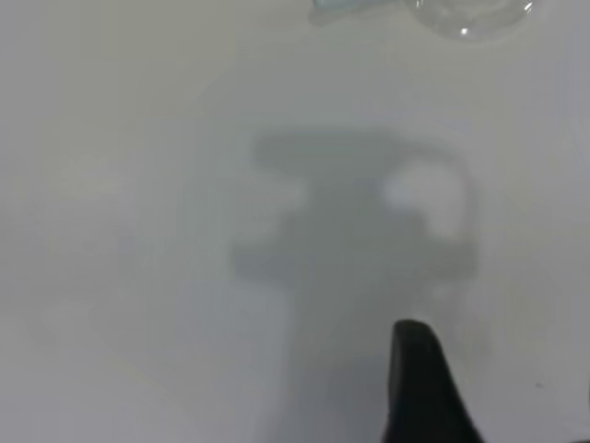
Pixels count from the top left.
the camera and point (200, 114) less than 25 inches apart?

yes

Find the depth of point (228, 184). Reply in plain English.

About 15.2 inches.

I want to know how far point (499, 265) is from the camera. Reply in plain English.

Roughly 14.5 inches.

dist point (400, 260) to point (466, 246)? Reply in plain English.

Roughly 1.7 inches in a straight line.

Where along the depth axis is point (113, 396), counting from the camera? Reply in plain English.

Roughly 16.2 inches from the viewpoint.

